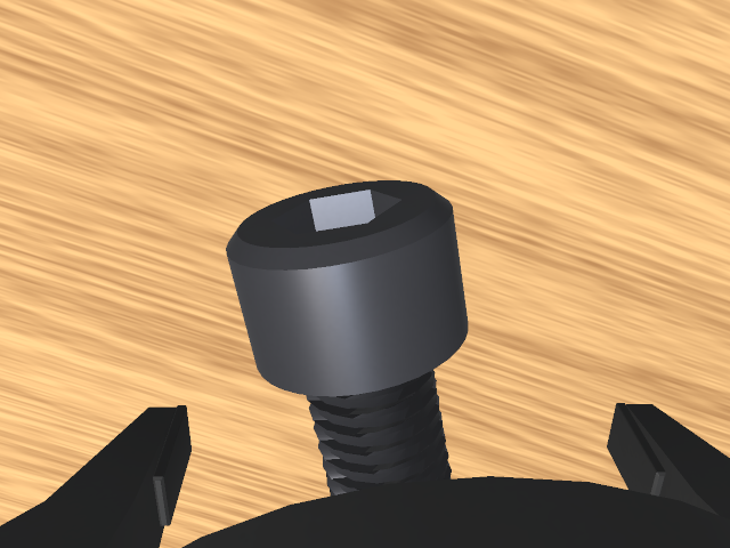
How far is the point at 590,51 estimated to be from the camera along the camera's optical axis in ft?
0.326

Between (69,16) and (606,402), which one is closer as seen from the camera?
(69,16)

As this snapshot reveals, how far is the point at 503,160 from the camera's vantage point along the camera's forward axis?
0.106m

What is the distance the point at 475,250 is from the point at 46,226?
0.227 feet

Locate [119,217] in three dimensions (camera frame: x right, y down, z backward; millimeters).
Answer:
(-39, -9, -111)

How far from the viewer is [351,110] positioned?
10.4cm

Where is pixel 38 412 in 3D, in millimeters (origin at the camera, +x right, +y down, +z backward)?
(-59, 25, -126)

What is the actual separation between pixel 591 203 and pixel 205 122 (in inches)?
2.38

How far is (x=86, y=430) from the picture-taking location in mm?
127

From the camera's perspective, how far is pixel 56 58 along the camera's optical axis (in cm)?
10.2

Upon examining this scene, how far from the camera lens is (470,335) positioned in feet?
0.384

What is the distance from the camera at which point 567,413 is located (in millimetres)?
122

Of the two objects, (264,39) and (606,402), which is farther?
(606,402)

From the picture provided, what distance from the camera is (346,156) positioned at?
106 millimetres

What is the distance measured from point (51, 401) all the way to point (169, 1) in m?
0.073

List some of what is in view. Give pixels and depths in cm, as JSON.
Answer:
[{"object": "bolt", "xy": [357, 321], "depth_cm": 8.2}]

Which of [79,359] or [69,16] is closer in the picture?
[69,16]

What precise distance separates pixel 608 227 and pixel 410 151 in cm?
3.4
